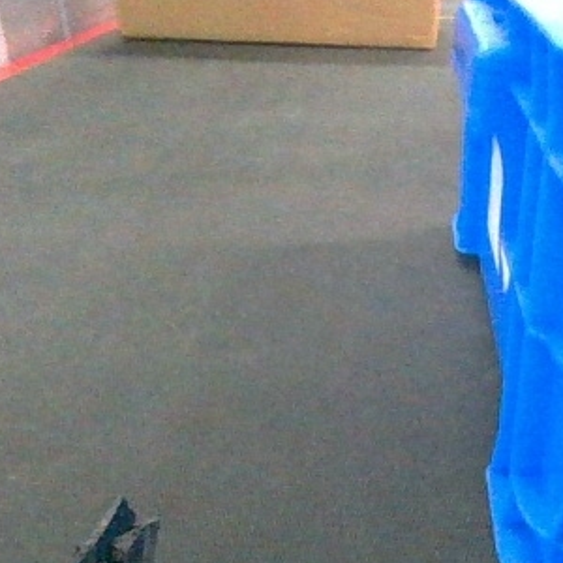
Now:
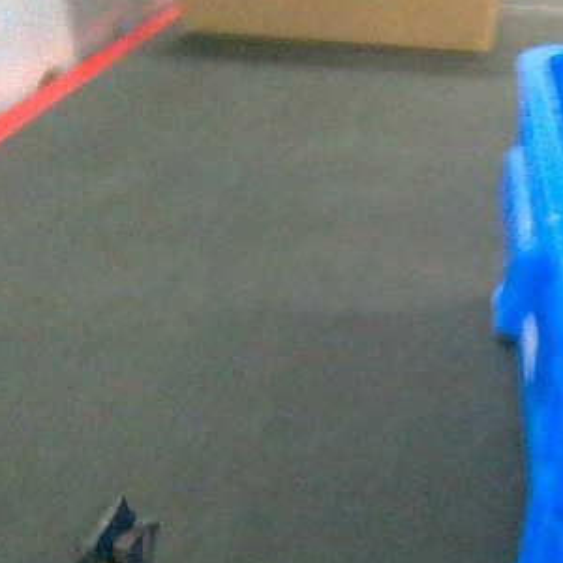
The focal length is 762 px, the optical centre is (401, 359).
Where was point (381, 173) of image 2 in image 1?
[328, 137]
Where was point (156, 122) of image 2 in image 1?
[88, 103]
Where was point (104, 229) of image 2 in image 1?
[25, 186]
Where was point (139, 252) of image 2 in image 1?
[64, 203]
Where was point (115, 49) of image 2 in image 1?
[48, 52]
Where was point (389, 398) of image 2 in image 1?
[342, 315]
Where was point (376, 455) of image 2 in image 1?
[328, 364]
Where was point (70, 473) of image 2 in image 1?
out of view
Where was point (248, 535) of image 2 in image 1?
[180, 445]
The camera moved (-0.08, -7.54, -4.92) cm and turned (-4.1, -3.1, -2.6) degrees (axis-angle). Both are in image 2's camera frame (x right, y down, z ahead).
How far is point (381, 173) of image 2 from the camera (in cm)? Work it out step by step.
In image 1: (328, 137)
Lens distortion: small
With the camera's turn undone = (328, 137) rotated by (4.1, 3.1, 2.6) degrees = (380, 75)
Shift in y = 75 - 173 = -98 px
Pixels from centre = 75 - 359 = -284 px
Depth = (focal length · move down - pixels from centre · move ahead) / shift = (762 · (-7.54) - (-284) · (-4.92)) / (-98) = (-5745.48 - 1397.28) / (-98) = -7142.76 / (-98) = 72.9 cm
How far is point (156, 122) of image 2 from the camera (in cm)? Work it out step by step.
In image 1: (88, 103)
Lens distortion: small
With the camera's turn undone = (88, 103) rotated by (4.1, 3.1, 2.6) degrees = (140, 33)
Shift in y = 33 - 122 = -89 px
Pixels from centre = 33 - 359 = -326 px
Depth = (focal length · move down - pixels from centre · move ahead) / shift = (762 · (-7.54) - (-326) · (-4.92)) / (-89) = (-5745.48 - 1603.92) / (-89) = -7349.4 / (-89) = 82.6 cm
